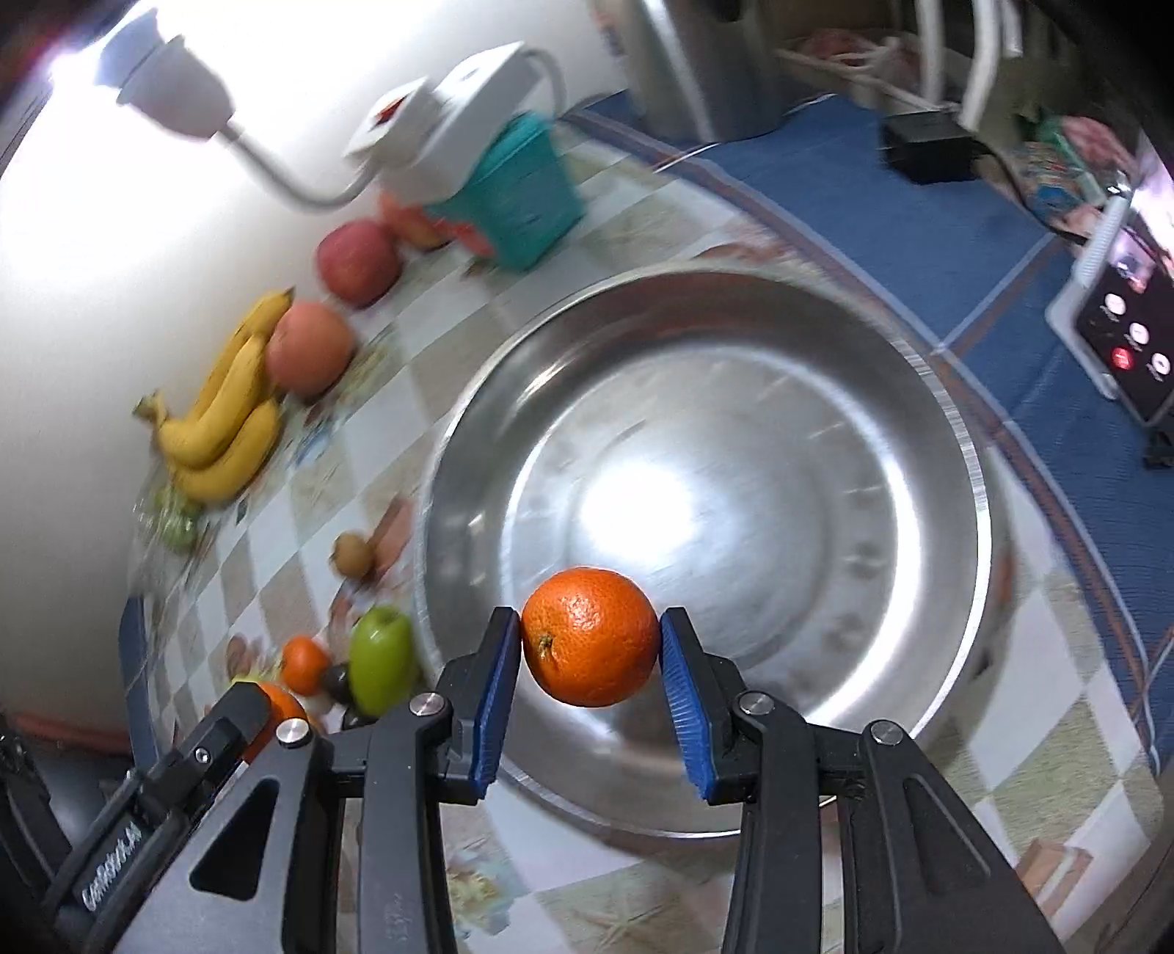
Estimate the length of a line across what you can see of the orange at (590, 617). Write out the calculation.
Real size ≈ 3.8 cm
Edges: (590, 567), (590, 707)
Size in pixels = 707 - 567 = 140 px
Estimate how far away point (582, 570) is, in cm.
12.3
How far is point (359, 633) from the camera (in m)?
0.19
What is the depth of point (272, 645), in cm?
26.1
